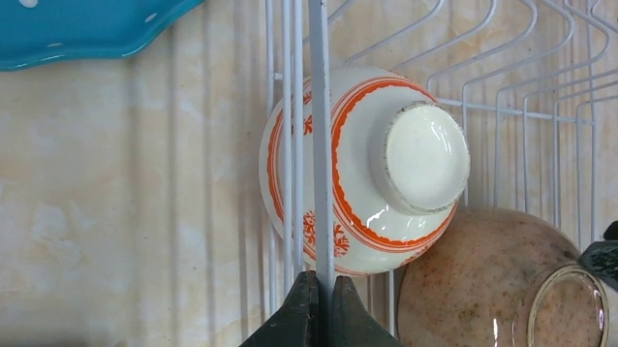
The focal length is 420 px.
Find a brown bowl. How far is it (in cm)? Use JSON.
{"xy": [489, 291], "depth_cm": 21.4}
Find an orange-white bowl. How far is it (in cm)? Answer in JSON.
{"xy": [364, 170], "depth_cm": 17.9}
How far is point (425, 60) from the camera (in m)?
0.293
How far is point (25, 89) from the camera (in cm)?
19.0
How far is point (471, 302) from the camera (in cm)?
21.6
